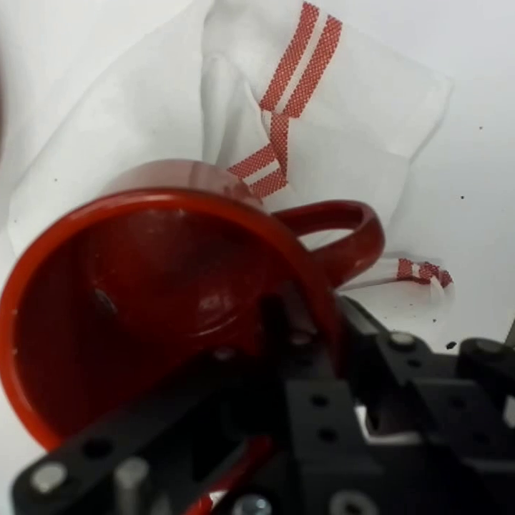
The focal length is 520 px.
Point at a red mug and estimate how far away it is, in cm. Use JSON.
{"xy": [141, 280], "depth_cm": 21.8}
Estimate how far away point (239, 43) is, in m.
0.269
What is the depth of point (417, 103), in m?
0.284
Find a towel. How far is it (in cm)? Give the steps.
Position in the image: (255, 90)
Opposite edges: (55, 130), (447, 101)
Size in the image = √((447 - 55)² + (130 - 101)²) = 393 px
True size ≈ 21.1 cm
Distance = focal length × true size / size in the image = 520 × 21.1 / 393 = 27.9 cm
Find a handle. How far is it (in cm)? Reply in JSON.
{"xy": [347, 254], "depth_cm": 16.4}
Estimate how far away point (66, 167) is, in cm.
28.2
